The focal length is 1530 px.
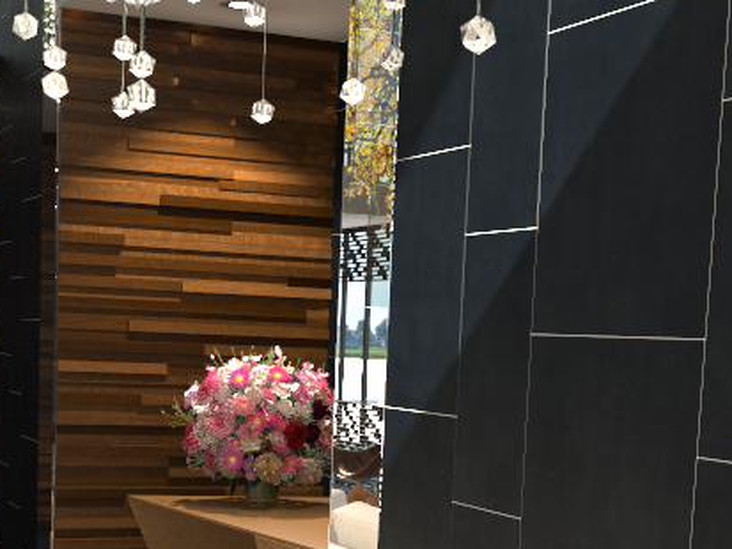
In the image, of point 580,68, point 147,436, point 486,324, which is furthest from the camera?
point 147,436

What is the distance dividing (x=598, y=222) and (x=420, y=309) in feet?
2.36

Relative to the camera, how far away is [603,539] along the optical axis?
267 cm

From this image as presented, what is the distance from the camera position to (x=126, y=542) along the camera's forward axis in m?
6.84

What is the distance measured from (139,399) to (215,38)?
1.64 m

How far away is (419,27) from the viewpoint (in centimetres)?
350

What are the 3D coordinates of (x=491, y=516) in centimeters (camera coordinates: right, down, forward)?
(25, 49, 305)

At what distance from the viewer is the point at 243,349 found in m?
7.10

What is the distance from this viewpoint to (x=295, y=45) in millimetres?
7227

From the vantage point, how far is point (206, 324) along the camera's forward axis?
7025mm

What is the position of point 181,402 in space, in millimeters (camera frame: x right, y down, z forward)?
(-838, 585, 6960)

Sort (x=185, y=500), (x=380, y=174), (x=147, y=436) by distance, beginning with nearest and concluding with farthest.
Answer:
1. (x=380, y=174)
2. (x=185, y=500)
3. (x=147, y=436)

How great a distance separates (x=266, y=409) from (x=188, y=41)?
183cm

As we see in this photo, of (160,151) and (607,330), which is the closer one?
(607,330)

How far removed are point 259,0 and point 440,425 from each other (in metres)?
3.58

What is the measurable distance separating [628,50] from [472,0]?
0.62 meters

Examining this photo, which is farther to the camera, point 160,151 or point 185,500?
point 160,151

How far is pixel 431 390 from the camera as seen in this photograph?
334cm

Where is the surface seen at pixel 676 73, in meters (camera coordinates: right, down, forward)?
(0.51, -0.32, 2.59)

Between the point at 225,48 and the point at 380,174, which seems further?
the point at 225,48

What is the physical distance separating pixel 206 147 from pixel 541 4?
4.18 m

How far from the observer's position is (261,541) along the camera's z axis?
17.8ft

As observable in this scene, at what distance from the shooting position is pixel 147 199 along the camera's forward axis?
6934mm
